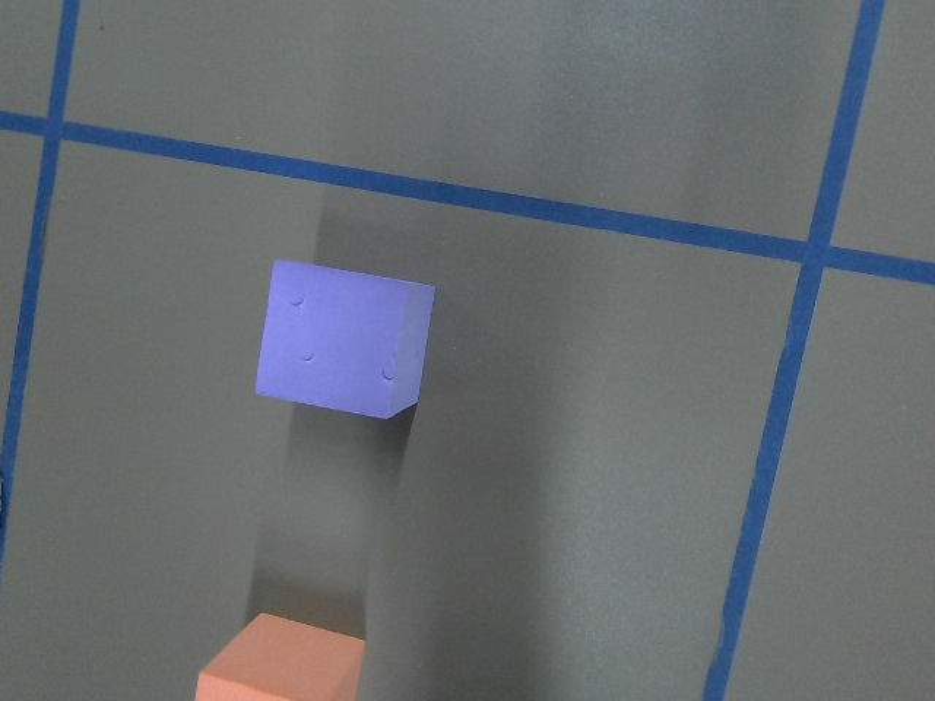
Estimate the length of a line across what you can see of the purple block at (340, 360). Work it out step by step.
Actual span ≈ 5.9 cm
Edge pixels: (332, 409), (356, 272)
Apparent span = √((356 − 332)² + (409 − 272)²) = 139 px
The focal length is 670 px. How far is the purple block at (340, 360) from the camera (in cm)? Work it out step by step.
Distance from the camera = focal length × actual span / apparent span = 670 × 5.9 / 139 = 28.4 cm
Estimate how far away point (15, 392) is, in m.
0.381
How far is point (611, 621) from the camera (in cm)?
33.8
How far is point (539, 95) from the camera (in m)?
0.328
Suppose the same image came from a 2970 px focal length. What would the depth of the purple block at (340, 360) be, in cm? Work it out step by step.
Distance from the camera = focal length × actual span / apparent span = 2970 × 5.9 / 139 = 126.1 cm
